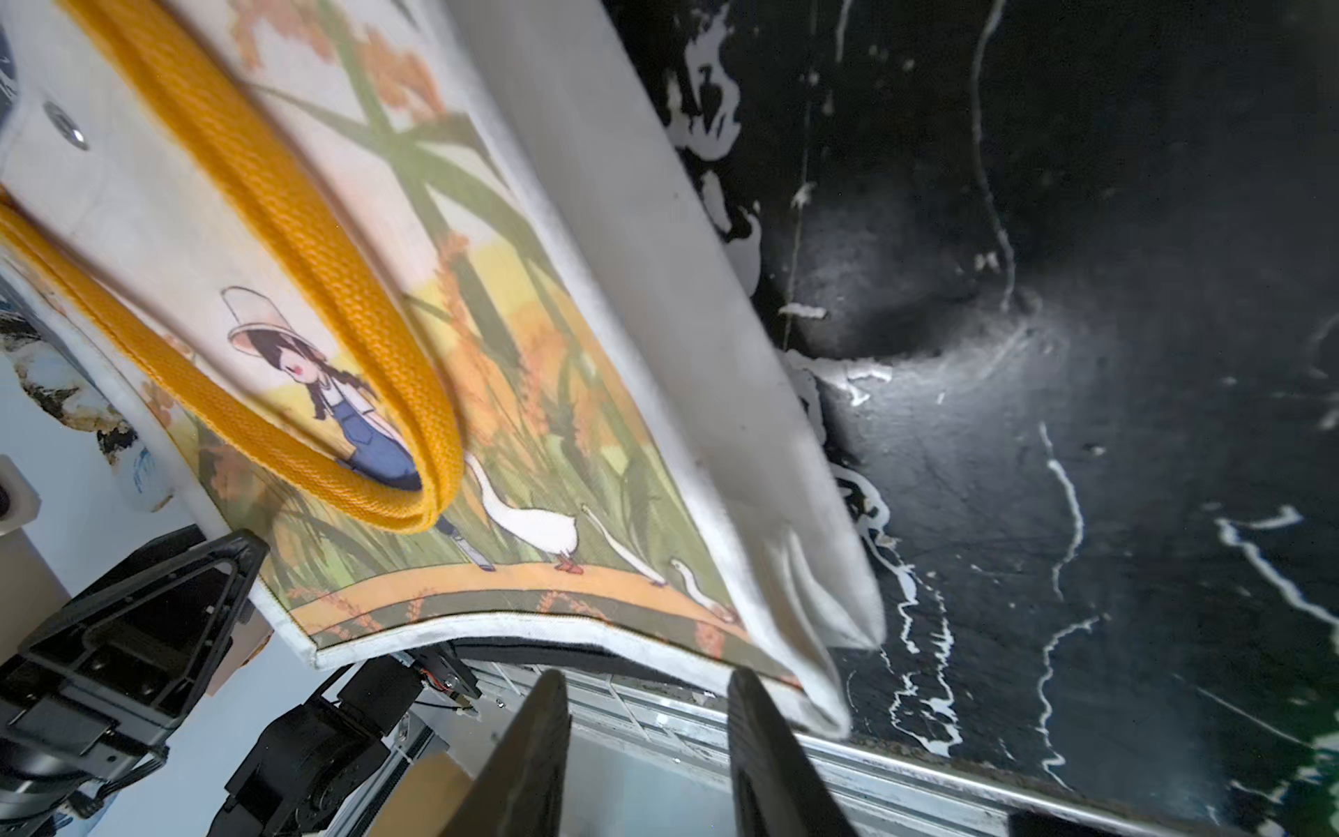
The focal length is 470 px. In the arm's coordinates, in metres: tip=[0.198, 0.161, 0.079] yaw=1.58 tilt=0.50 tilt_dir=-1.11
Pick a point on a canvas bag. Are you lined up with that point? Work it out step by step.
Canvas bag: at (694, 588)
Where the gripper would land: (716, 550)
Gap right in the image ~ -0.006 m
Gap up in the image ~ -0.026 m
Image right, in the arm's axes = (cos(yaw), sin(yaw)) = (cos(1.58), sin(1.58)) = (-0.009, 1.000)
Image up, in the arm's axes = (-sin(yaw), cos(yaw)) = (-1.000, -0.009)
Move = gap right * image right + gap up * image up = -0.006 * (-0.009, 1.000) + (-0.026) * (-1.000, -0.009) = (0.026, -0.006) m
Target = tip + move = (0.198, 0.161) + (0.026, -0.006) = (0.224, 0.155) m
Length of the move = sqrt(0.026**2 + (-0.006)**2) = 0.027 m
Lined up (within 0.02 m)? 0.027 >= 0.02, so no
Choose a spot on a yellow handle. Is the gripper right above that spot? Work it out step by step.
Yellow handle: at (164, 65)
Where the gripper would land: (716, 550)
Gap right in the image ~ -0.111 m
Gap up in the image ~ 0.094 m
Image right, in the arm's axes = (cos(yaw), sin(yaw)) = (cos(1.58), sin(1.58)) = (-0.009, 1.000)
Image up, in the arm's axes = (-sin(yaw), cos(yaw)) = (-1.000, -0.009)
Move = gap right * image right + gap up * image up = -0.111 * (-0.009, 1.000) + 0.094 * (-1.000, -0.009) = (-0.093, -0.112) m
Target = tip + move = (0.198, 0.161) + (-0.093, -0.112) = (0.105, 0.049) m
Length of the move = sqrt((-0.093)**2 + (-0.112)**2) = 0.146 m
Lined up (within 0.02 m)? 0.146 >= 0.02, so no
